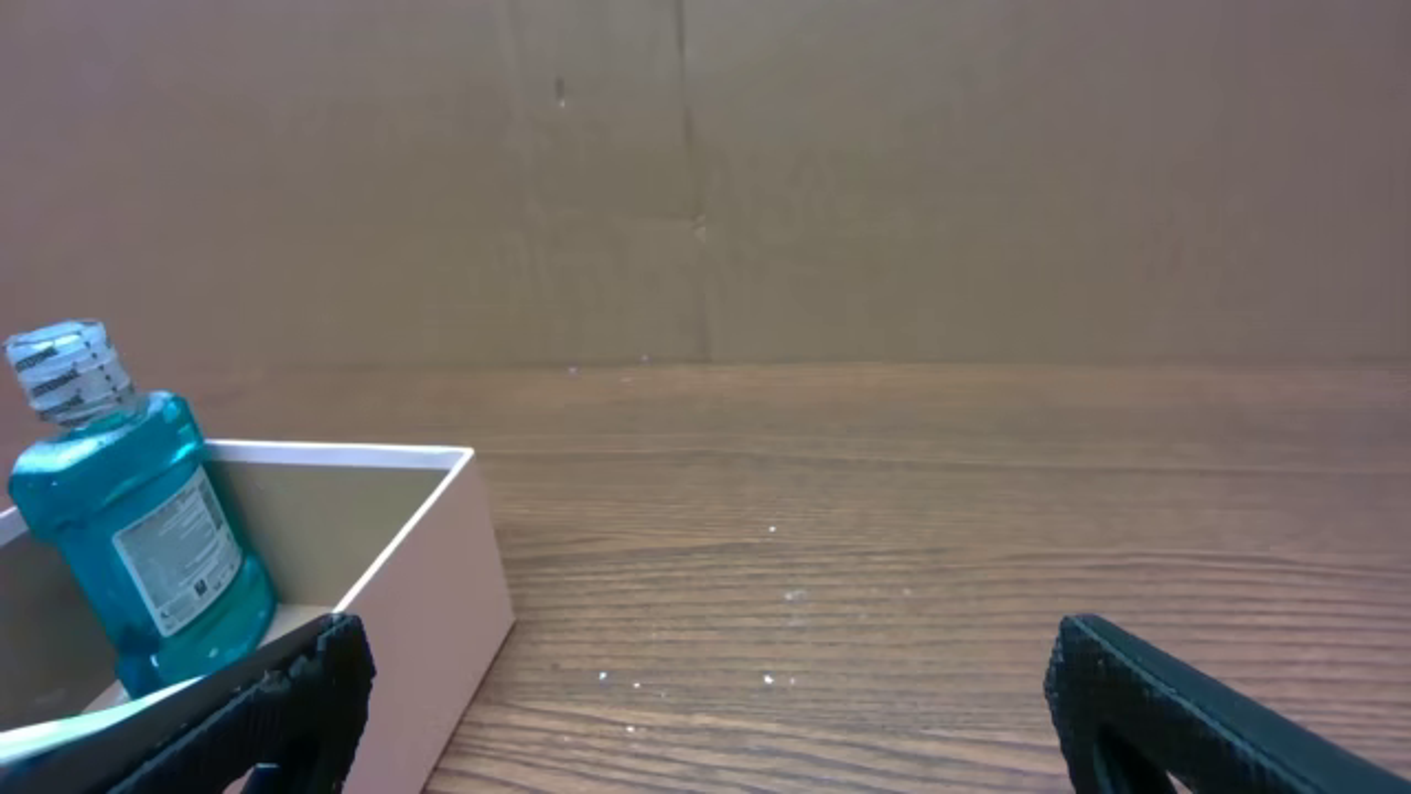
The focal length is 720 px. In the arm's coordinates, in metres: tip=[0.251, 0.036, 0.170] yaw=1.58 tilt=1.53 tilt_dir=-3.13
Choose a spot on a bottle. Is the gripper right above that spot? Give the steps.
Bottle: at (133, 530)
Spot straight below the gripper: below the image
Offset right in the image ≈ -0.242 m
Offset up in the image ≈ 0.167 m
Image right, in the arm's axes = (cos(yaw), sin(yaw)) = (cos(1.58), sin(1.58)) = (-0.009, 1.000)
Image up, in the arm's axes = (-sin(yaw), cos(yaw)) = (-1.000, -0.009)
Move = offset right × image right + offset up × image up = -0.242 × (-0.009, 1.000) + 0.167 × (-1.000, -0.009) = (-0.165, -0.244) m
Goal = tip + move = (0.251, 0.036) + (-0.165, -0.244) = (0.086, -0.208) m
Distance to move = √((-0.165)² + (-0.244)²) = 0.295 m
Lined up (within 0.02 m)? 0.295 ≥ 0.02, so no
